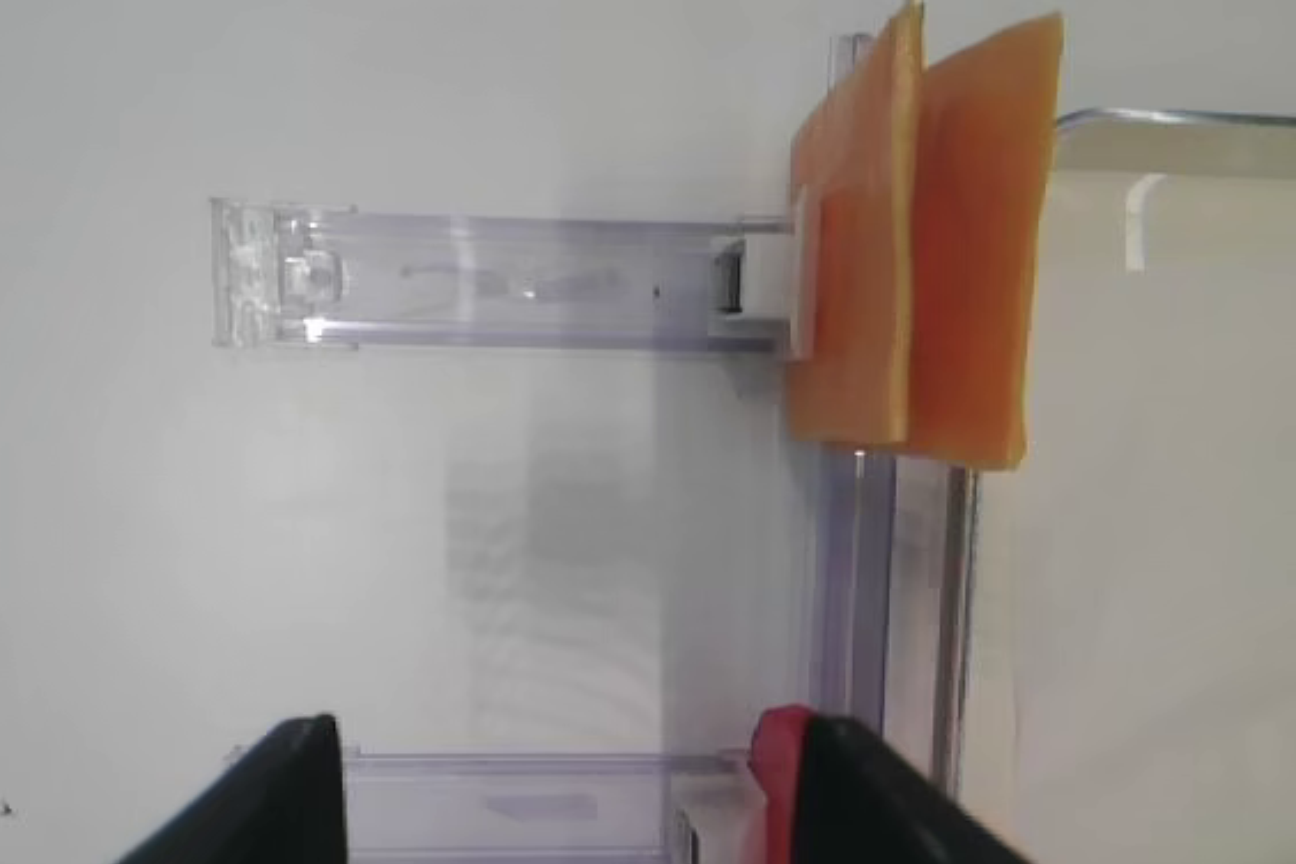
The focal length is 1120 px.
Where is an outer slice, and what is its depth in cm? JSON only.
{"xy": [853, 143], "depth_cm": 24.3}
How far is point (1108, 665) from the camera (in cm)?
32.9
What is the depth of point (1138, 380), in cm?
32.0
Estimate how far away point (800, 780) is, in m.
0.115
